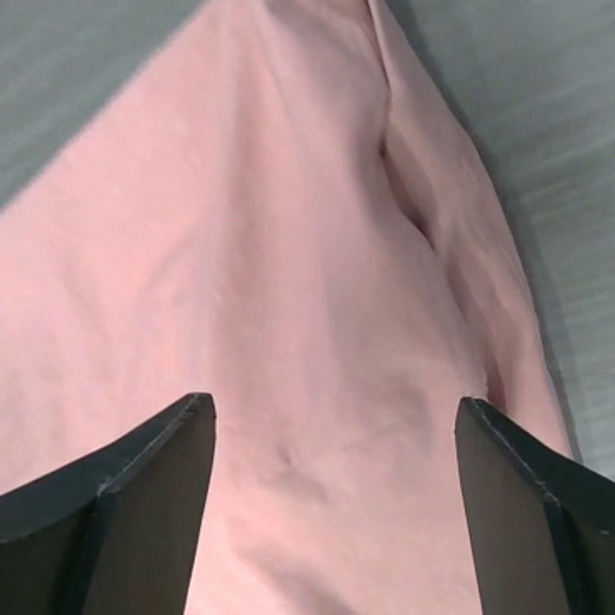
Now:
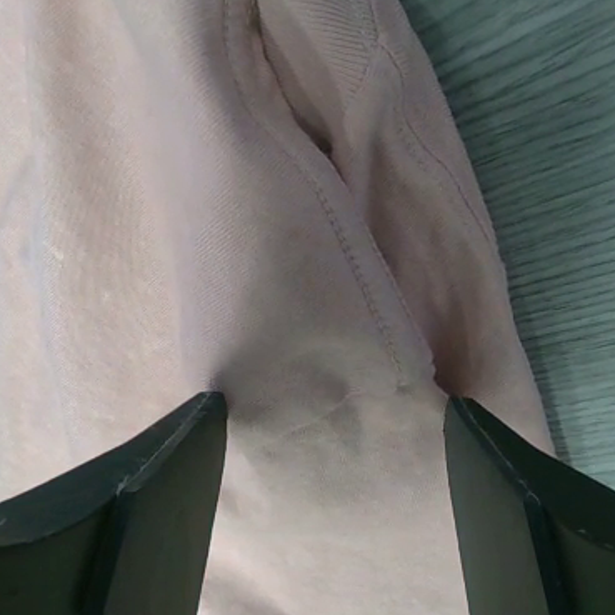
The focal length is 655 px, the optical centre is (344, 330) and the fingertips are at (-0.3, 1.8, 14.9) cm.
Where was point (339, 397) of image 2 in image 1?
[418, 404]
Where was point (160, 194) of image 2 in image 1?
[301, 256]
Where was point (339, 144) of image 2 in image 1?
[431, 226]
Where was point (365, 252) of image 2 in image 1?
[445, 302]
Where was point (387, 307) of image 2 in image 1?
[457, 342]
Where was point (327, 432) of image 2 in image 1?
[407, 432]
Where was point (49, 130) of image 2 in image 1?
[225, 211]
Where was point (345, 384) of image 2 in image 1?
[423, 394]
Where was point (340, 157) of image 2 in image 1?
[431, 235]
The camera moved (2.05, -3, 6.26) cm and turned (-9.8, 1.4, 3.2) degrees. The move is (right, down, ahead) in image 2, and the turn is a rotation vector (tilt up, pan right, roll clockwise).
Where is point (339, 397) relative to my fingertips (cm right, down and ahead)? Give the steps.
In image 1: (418, 404)
Lens distortion: small
Without the rotation = (418, 404) rotated by (9.8, -1.4, -3.2) degrees = (402, 288)
Disparity in y = 288 - 397 = -109 px
Pixels from centre = 288 - 330 = -42 px
Depth = (focal length * move down - pixels from centre * move ahead) / disparity = (655 * (-3) - (-42) * 6.26) / (-109) = (-1965 - (-262.92)) / (-109) = -1702.08 / (-109) = 15.6 cm
Right of the camera = (x - centre x) * depth / focal length = (339 - 344) * 15.6 / 655 = -0.1 cm
Down from the camera = (y - centre y) * depth / focal length = (397 - 330) * 15.6 / 655 = 1.6 cm
Offset = (right, down, depth) - fingertips = (-0.1, 1.6, 15.6) - (-0.3, 1.8, 14.9) = (0.2, -0.2, 0.7) cm
Is that point where the fingertips would close? maybe
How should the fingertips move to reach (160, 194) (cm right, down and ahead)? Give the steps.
In image 1: (301, 256)
Lens distortion: small
Without the rotation = (301, 256) rotated by (9.8, -1.4, -3.2) degrees = (276, 142)
Disparity in x = 276 - 160 = 116 px
Pixels from centre = 276 - 344 = -68 px
Depth = (focal length * move right - pixels from centre * move ahead) / disparity = (655 * 2.05 - (-68) * 6.26) / 116 = (1342.75 - (-425.68)) / 116 = 1768.43 / 116 = 15.2 cm
Right of the camera = (x - centre x) * depth / focal length = (160 - 344) * 15.2 / 655 = -4.3 cm
Down from the camera = (y - centre y) * depth / focal length = (194 - 330) * 15.2 / 655 = -3.2 cm
Offset = (right, down, depth) - fingertips = (-4.3, -3.2, 15.2) - (-0.3, 1.8, 14.9) = (-4.0, -5.0, 0.3) cm
Is that point where the fingertips would close? no
